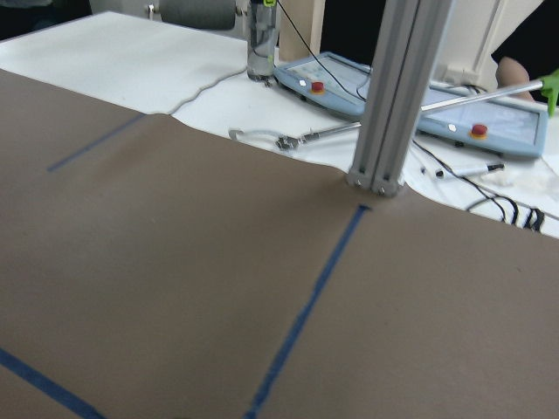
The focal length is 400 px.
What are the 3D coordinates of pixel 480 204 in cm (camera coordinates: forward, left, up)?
(67.9, -33.6, 0.6)

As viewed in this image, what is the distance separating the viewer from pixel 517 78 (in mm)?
1318

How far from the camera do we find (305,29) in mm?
1083

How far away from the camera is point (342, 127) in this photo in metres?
0.813

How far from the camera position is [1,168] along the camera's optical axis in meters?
0.539

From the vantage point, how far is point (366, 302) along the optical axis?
39.9cm

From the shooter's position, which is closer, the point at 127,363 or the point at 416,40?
the point at 127,363

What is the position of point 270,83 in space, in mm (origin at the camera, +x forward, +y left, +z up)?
(1033, 26, 319)

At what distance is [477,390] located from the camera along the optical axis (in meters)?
0.336

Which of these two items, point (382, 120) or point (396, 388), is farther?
point (382, 120)

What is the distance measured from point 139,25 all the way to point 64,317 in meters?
1.241

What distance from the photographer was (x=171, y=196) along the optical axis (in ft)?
1.674

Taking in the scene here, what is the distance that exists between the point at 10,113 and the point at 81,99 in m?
0.110

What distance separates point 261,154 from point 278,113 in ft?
1.119

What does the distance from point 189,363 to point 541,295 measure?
0.358 m

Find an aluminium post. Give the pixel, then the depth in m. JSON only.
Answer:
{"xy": [383, 96], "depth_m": 0.444}

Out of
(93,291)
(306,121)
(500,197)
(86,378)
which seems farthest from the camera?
(306,121)

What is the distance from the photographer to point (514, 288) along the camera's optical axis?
1.382ft
